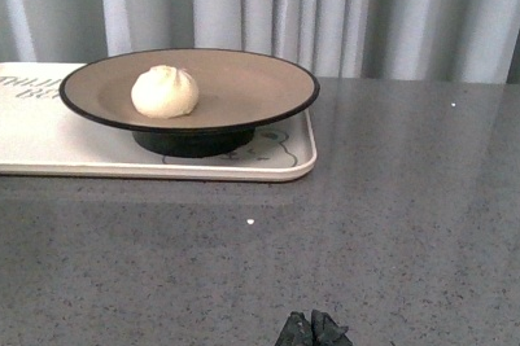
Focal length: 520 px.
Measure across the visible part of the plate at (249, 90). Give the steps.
Physical size: about 19.8 cm
Edges: (65, 103), (311, 103)
Size in pixels = 311 - 65 = 246 px
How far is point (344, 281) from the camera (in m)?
0.31
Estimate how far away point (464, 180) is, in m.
0.43
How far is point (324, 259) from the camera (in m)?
0.33
